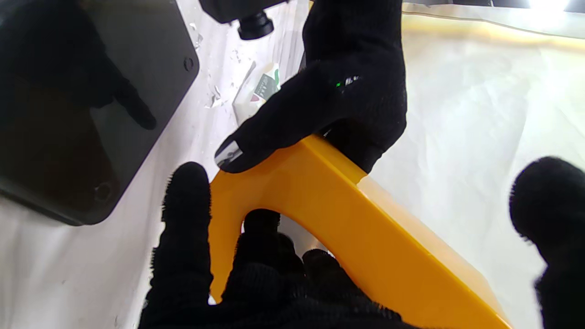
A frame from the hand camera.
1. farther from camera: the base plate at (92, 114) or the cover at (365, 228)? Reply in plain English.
Checking the base plate at (92, 114) against the cover at (365, 228), the farther from the camera turns out to be the base plate.
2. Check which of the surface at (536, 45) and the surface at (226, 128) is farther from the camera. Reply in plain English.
Comparing how far the surface at (536, 45) and the surface at (226, 128) are from the camera, the farther is the surface at (536, 45).
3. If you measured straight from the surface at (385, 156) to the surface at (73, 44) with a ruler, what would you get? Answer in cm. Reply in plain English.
The real-world distance between the surface at (385, 156) and the surface at (73, 44) is approximately 65 centimeters.
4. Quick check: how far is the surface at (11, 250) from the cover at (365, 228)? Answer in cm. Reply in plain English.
Measured point to point, the surface at (11, 250) and the cover at (365, 228) are 18 centimeters apart.
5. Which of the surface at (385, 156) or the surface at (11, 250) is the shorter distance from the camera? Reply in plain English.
Of the two, the surface at (385, 156) and the surface at (11, 250), the one nearest the camera is the surface at (11, 250).
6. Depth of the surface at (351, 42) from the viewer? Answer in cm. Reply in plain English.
The distance from the camera to the surface at (351, 42) is 13 centimeters.
